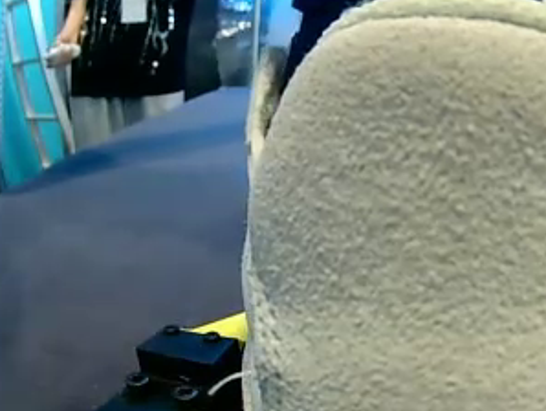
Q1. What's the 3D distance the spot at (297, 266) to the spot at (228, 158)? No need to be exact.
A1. 36 cm

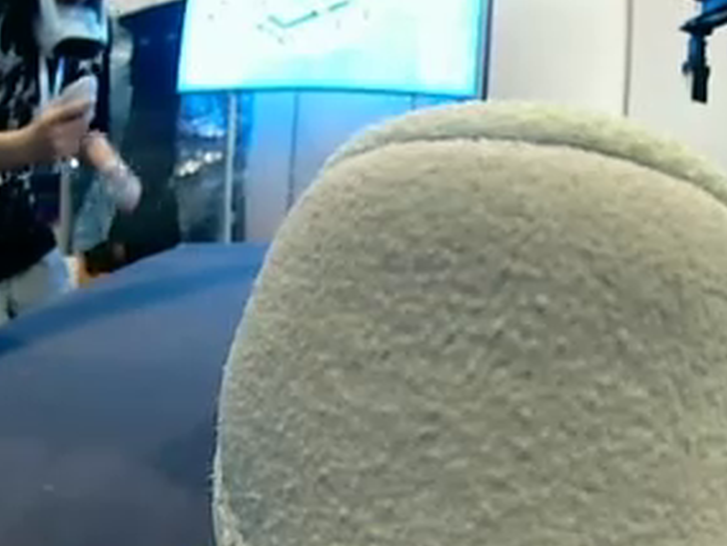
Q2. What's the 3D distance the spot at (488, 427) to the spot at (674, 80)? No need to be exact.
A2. 244 cm

